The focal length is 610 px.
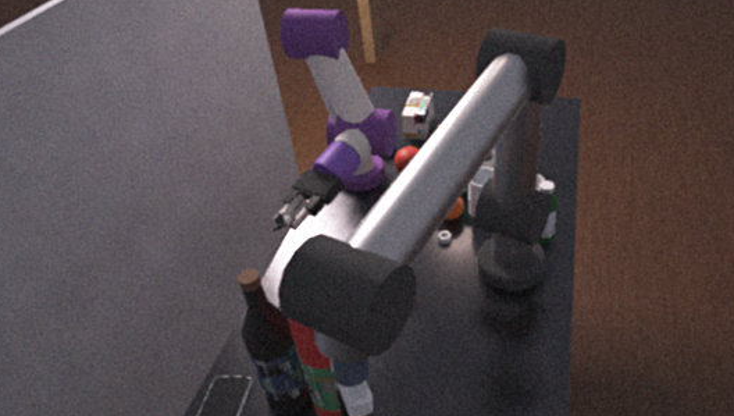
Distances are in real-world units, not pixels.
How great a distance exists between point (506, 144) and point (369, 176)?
53.7 centimetres

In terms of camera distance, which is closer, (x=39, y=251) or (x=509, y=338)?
(x=509, y=338)

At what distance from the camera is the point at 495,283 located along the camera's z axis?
1.229 metres

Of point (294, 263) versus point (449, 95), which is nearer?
point (294, 263)

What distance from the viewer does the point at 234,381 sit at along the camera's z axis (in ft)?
3.756

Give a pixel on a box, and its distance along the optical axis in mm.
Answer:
(417, 116), 1649 mm

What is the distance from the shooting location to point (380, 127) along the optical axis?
48.76 inches

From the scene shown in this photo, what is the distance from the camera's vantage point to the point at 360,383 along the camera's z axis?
77.7cm

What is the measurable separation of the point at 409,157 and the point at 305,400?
662 millimetres

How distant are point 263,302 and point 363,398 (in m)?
0.254

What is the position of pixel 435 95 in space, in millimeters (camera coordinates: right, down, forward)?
(212, -347, 1877)

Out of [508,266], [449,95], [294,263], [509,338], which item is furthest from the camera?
[449,95]

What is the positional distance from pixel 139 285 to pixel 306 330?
0.746 metres

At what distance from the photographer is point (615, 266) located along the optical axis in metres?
2.300

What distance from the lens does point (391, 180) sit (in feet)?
5.142

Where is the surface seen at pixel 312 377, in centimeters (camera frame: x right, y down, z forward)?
(-8.4, 26.5, 98.4)

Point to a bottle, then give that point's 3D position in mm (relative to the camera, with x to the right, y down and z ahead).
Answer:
(273, 349), at (-142, 218, 976)

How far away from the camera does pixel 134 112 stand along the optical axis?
143.6 centimetres

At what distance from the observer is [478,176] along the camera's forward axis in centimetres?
140.7
